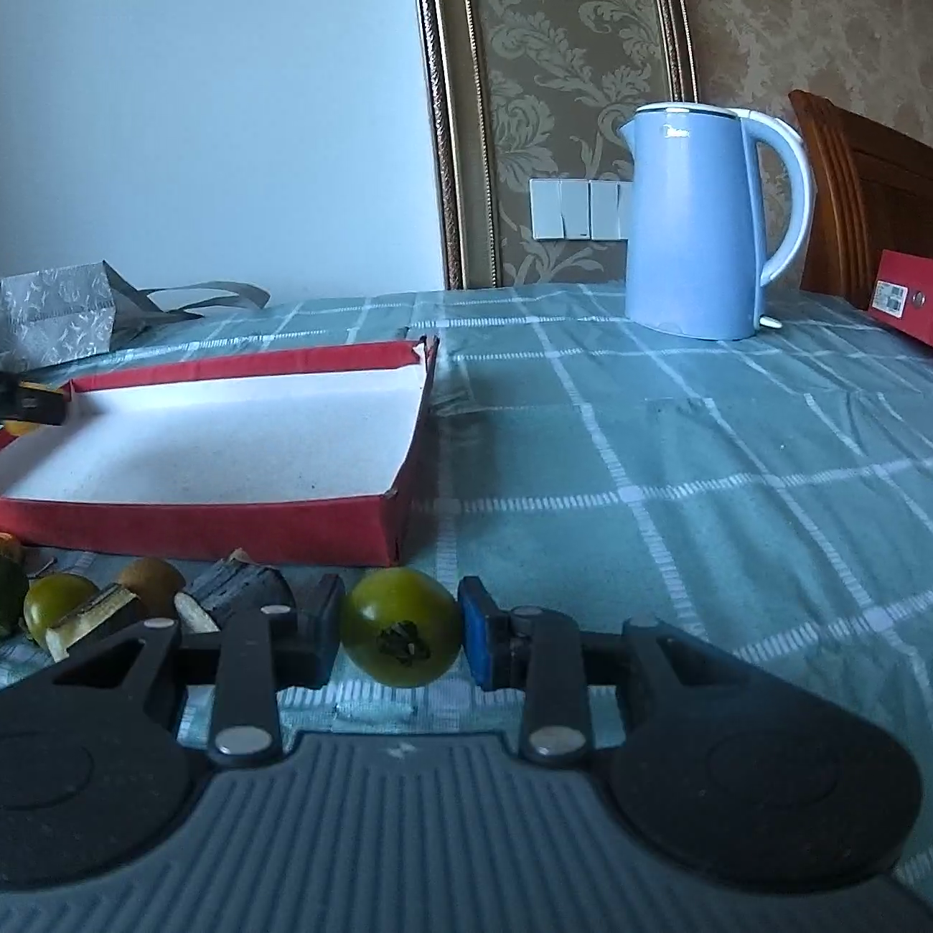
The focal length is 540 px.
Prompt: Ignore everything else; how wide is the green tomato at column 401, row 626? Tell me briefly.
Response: roughly 3.0 cm

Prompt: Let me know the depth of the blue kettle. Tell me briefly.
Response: Depth: 42.3 cm.

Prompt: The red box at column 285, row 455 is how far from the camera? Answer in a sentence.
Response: It's about 30.6 cm away.

